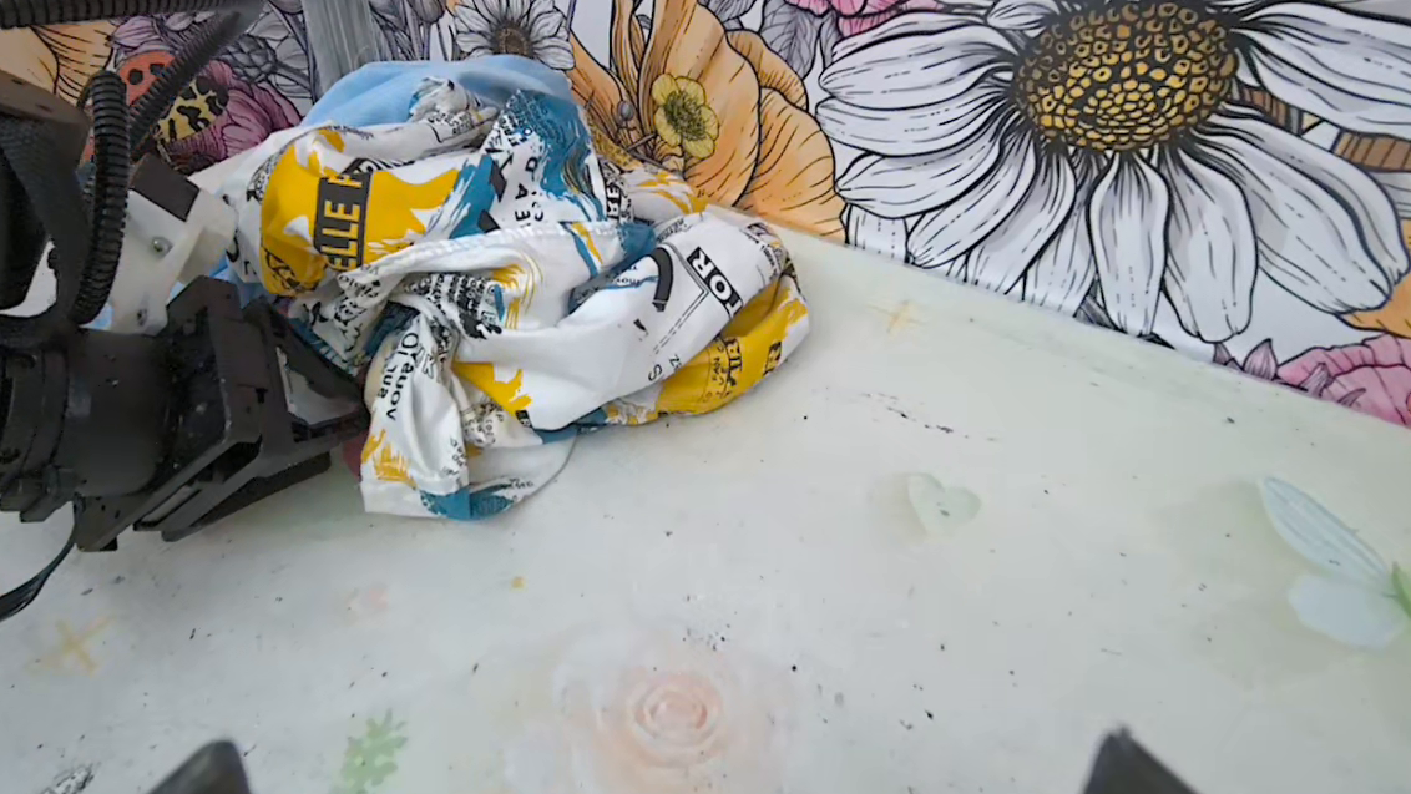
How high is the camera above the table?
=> Approx. 303 mm.
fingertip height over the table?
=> Approx. 206 mm.
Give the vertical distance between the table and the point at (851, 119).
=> Approx. 67 mm.
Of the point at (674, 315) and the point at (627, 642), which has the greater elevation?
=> The point at (674, 315).
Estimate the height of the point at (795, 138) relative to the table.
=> Approx. 45 mm.
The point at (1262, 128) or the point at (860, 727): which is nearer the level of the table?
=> The point at (860, 727).
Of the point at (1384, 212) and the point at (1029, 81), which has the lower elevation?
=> The point at (1384, 212).
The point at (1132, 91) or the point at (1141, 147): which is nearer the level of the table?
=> The point at (1141, 147).
